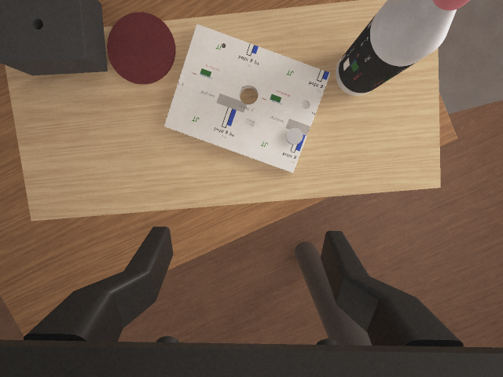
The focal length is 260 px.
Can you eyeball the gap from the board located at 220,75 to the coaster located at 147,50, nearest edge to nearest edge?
2.0 centimetres.

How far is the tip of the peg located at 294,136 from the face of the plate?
0.8 centimetres.

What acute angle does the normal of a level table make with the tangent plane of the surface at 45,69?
0°.

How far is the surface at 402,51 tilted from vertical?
26°.

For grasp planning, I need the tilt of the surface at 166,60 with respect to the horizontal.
0°.

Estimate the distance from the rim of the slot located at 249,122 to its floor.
0.3 centimetres.

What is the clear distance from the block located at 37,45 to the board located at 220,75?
10.7 centimetres.

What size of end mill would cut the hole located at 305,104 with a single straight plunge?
1.1 centimetres.

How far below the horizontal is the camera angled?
84°.

